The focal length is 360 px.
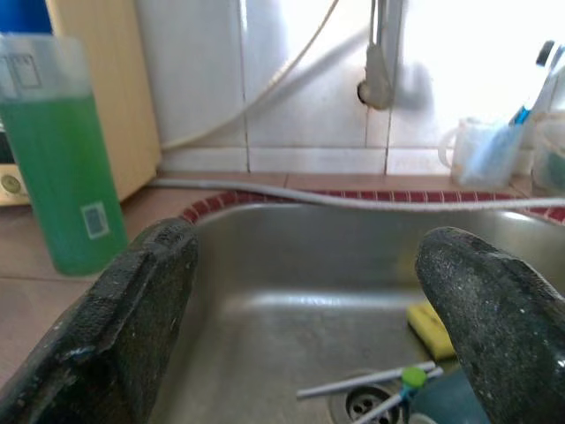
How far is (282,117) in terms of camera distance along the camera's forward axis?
18.62 inches

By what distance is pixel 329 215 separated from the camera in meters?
0.425

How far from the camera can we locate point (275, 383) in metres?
0.378

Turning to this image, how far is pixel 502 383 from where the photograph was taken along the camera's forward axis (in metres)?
0.069

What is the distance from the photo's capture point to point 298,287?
46.6 cm

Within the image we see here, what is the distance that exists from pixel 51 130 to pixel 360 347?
14.59 inches

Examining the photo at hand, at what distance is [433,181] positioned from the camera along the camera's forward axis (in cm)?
46.1

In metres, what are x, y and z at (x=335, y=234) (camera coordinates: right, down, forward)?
(0.059, 0.030, 0.435)

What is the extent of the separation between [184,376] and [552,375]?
1.127ft

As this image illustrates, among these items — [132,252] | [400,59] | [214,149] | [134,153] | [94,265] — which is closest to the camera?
[132,252]

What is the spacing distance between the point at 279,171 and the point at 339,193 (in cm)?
10.6

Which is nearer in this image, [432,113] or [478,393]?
[478,393]

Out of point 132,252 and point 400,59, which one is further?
point 400,59

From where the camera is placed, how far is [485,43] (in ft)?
1.372

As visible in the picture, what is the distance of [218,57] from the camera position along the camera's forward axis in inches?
17.71

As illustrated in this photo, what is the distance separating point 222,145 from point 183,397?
1.024 feet

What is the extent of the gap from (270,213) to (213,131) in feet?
0.488

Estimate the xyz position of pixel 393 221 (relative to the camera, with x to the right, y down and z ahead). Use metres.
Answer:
(0.125, 0.013, 0.419)

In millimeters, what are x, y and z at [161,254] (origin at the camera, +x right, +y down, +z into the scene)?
(-27, 10, 77)

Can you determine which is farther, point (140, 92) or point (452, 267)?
point (140, 92)

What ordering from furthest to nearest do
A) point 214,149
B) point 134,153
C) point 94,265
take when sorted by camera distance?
1. point 214,149
2. point 134,153
3. point 94,265

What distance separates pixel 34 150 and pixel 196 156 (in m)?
0.266

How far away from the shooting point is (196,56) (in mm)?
452
